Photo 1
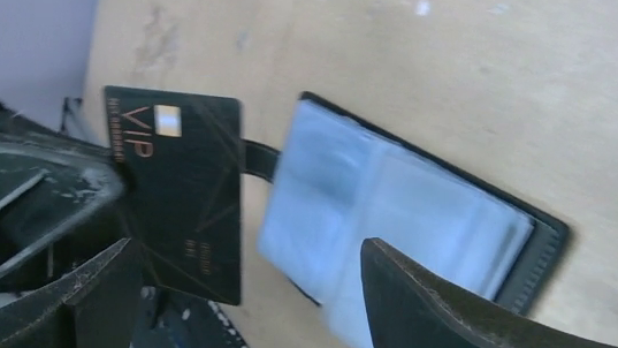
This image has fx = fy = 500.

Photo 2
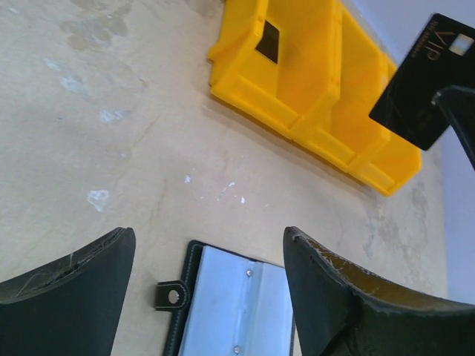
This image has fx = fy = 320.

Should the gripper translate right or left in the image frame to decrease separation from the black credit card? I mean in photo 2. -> Right.
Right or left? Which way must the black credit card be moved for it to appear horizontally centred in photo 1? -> Right.
